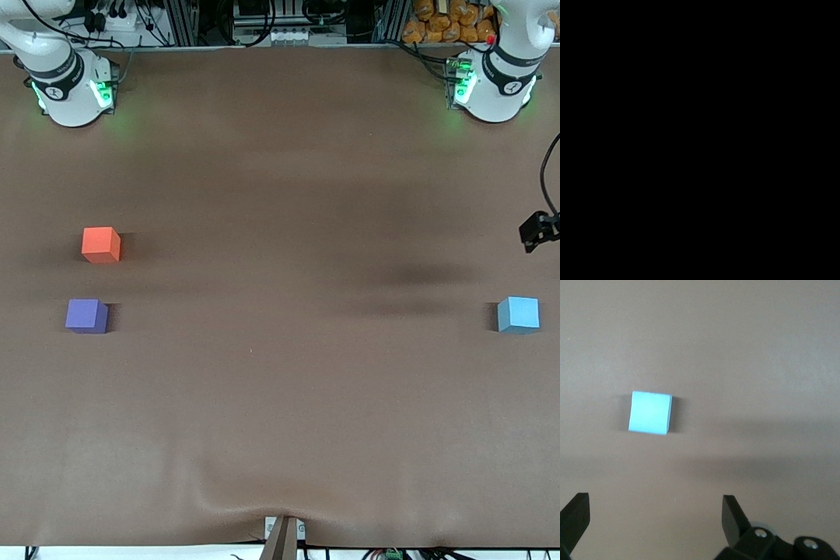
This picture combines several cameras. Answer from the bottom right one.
The blue block near x=649, y=413 within 10 centimeters of the fingers' ends?
Options: No | Yes
No

